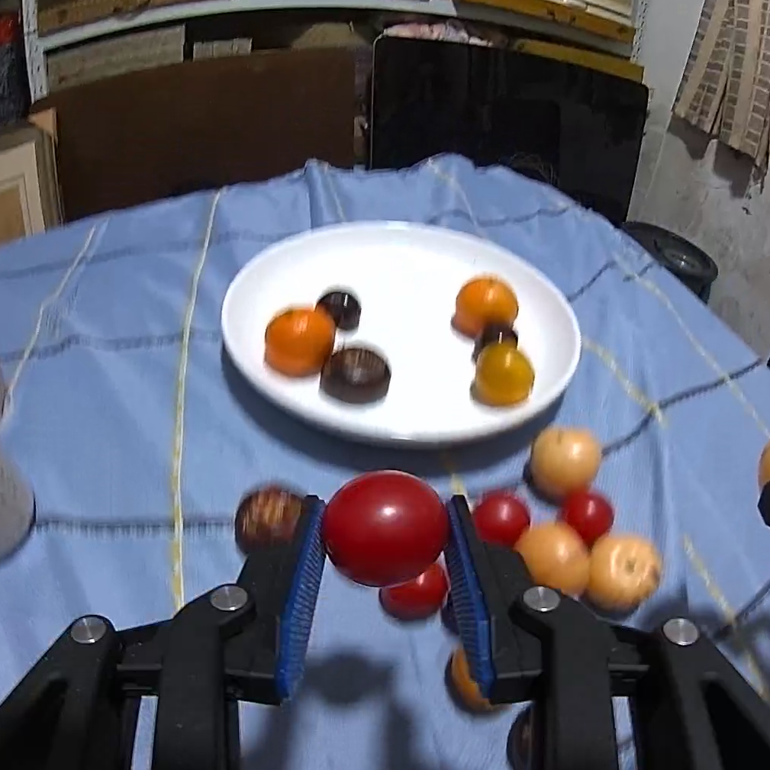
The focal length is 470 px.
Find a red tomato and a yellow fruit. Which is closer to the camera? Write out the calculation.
Red tomato: at (387, 526), depth ≈ 10.5 cm
Yellow fruit: at (503, 374), depth ≈ 28.1 cm
Comparison: 10.5 < 28.1
Closer to the camera: red tomato
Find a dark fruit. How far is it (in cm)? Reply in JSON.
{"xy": [269, 515], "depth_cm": 21.8}
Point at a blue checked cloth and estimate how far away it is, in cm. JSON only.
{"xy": [85, 366], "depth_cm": 31.1}
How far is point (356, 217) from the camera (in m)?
0.501
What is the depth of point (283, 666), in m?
0.069
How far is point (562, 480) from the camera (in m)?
0.245
